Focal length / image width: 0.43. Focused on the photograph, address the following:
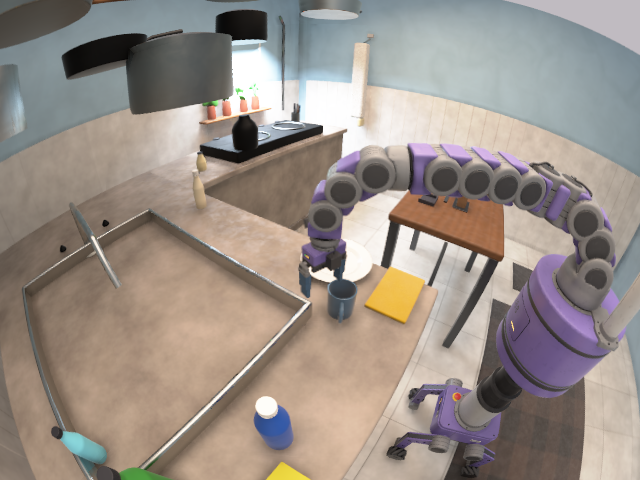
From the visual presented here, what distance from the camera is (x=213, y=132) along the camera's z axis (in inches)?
101.19

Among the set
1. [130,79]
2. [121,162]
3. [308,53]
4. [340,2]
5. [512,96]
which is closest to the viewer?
[130,79]

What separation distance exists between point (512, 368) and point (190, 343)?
0.899 meters

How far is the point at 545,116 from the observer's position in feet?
6.361

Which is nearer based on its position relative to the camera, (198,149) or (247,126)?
(247,126)

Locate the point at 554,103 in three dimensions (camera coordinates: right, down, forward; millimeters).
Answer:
(2359, -1373, 1811)

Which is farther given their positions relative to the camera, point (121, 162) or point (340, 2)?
point (121, 162)

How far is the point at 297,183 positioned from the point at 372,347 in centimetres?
197.1

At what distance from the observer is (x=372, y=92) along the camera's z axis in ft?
9.441

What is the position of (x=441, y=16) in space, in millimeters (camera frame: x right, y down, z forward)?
(1270, -2336, 2010)

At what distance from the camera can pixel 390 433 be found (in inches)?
46.64

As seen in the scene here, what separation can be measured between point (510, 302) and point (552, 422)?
1.124 metres

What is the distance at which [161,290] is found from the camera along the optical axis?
83.3cm

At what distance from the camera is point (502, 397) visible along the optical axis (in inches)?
27.50

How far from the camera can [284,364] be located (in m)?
0.656

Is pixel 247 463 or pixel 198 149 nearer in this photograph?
pixel 247 463

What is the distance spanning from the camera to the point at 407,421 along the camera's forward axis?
1.236 metres

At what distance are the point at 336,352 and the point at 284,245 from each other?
504 millimetres

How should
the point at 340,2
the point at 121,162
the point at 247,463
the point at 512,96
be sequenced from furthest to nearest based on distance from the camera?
the point at 512,96 → the point at 121,162 → the point at 340,2 → the point at 247,463

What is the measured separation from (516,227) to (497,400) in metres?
2.640

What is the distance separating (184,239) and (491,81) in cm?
302.4

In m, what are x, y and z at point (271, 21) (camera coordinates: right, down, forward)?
(-0.574, -2.585, 2.507)

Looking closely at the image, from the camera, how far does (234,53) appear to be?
7.711ft
